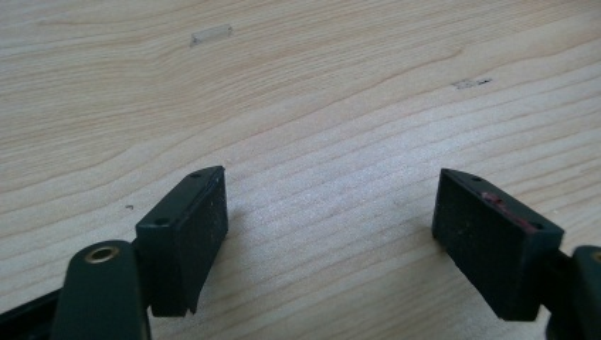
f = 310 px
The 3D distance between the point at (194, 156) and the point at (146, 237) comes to 6.3 cm.
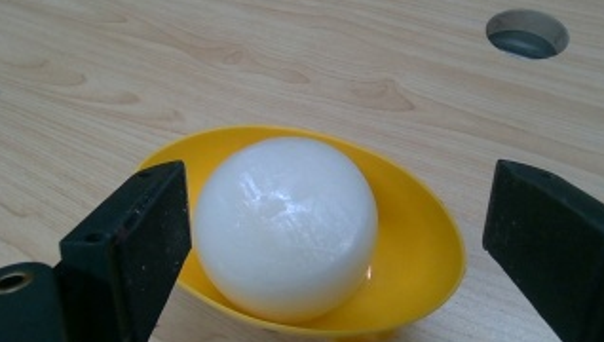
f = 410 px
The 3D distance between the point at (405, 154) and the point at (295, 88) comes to 8.2 cm.
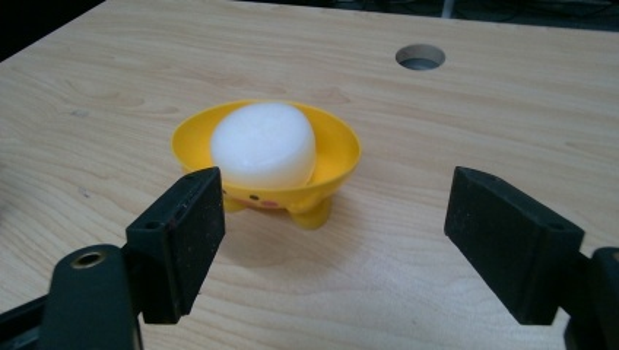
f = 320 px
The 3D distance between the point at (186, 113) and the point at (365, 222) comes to 21.4 cm.
